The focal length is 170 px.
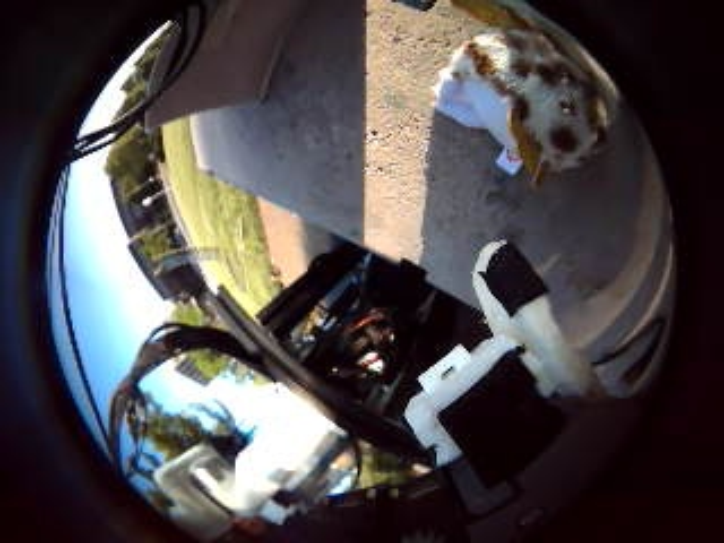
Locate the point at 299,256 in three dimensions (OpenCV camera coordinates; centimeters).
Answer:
(-52.1, -9.3, 142.6)

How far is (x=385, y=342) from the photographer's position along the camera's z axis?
412 mm

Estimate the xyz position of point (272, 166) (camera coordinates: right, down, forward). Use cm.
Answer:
(-14.0, -16.1, 23.0)

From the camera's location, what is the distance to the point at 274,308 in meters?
0.249

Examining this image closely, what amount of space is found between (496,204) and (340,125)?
167 millimetres

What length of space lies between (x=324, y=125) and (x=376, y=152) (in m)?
0.070

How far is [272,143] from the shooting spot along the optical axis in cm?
20.0

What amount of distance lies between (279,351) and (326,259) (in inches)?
7.44

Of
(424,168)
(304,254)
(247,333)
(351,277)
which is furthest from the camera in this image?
(304,254)

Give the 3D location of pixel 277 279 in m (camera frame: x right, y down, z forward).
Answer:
(-1.077, 0.152, 2.089)

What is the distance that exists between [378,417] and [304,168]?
0.368 meters

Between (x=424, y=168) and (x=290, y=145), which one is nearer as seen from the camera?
(x=424, y=168)

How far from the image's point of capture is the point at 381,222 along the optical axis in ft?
0.646

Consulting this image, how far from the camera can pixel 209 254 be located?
1599 millimetres

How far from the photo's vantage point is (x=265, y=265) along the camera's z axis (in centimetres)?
204.5

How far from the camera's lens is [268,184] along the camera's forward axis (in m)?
0.266

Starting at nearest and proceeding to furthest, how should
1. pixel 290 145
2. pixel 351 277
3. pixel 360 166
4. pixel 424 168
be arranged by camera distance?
1. pixel 424 168
2. pixel 360 166
3. pixel 290 145
4. pixel 351 277

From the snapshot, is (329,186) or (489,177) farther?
(329,186)

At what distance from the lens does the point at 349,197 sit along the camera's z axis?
19.8cm

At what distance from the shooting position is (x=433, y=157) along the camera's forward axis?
0.407 feet

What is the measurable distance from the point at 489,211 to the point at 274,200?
1.059ft

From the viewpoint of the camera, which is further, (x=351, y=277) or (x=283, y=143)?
(x=351, y=277)

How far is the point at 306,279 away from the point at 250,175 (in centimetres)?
23.9
